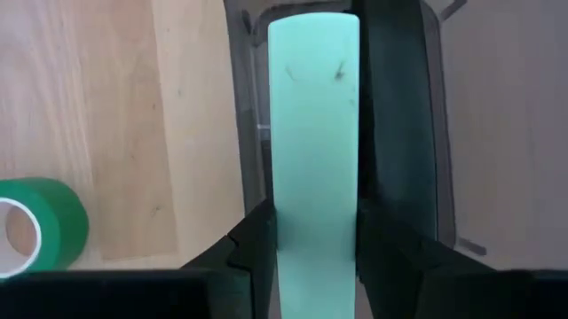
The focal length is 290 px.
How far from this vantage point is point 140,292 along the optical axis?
1.38 inches

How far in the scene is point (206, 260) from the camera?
0.061 m

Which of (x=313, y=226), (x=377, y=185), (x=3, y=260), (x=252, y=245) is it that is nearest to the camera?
(x=252, y=245)

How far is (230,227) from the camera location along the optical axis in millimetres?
181

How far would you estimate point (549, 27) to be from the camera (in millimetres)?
177

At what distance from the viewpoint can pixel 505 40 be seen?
0.569 feet

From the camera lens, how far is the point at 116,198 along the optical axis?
0.179 meters

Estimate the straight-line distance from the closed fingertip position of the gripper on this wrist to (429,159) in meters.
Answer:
0.062

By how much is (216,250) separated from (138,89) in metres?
0.152

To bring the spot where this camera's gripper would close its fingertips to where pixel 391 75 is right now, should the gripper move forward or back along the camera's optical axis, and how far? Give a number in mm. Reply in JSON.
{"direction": "forward", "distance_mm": 22}

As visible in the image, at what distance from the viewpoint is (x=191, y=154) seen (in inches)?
7.11

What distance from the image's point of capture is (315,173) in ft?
0.298

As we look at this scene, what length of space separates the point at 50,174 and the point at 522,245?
29.5 cm

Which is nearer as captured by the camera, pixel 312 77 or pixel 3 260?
pixel 312 77

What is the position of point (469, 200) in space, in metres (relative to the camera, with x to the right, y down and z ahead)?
(0.112, 0.024, 0.174)

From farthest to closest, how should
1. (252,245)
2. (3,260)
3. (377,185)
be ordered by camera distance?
(3,260)
(377,185)
(252,245)

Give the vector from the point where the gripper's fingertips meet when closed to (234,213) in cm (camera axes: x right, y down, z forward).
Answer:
(-4.2, 1.5, 7.2)

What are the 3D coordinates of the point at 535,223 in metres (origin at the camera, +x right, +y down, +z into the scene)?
(0.154, 0.039, 0.175)

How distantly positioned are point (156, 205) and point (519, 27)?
9.86 inches

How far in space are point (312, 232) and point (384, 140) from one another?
6.0cm

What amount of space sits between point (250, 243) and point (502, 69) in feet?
0.628

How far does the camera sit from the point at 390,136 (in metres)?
0.130

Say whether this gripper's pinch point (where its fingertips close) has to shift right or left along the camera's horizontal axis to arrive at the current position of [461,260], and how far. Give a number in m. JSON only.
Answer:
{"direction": "right", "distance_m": 0.027}

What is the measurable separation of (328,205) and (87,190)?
16.2 cm

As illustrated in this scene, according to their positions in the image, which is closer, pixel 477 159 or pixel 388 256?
pixel 388 256

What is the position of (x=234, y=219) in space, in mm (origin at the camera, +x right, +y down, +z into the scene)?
(-32, 37, 181)

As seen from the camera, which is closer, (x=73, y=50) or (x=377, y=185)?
(x=377, y=185)
